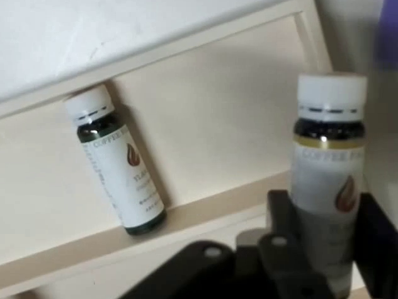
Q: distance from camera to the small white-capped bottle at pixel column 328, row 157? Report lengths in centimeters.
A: ~14.8 cm
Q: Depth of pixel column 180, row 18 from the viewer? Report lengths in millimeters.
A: ~233 mm
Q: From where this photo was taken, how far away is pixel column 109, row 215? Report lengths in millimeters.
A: ~267 mm
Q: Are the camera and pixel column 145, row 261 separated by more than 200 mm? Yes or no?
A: Yes
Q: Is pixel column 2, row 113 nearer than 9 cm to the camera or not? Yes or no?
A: No
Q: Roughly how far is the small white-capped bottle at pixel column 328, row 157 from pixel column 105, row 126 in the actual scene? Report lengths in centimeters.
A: ~12.4 cm
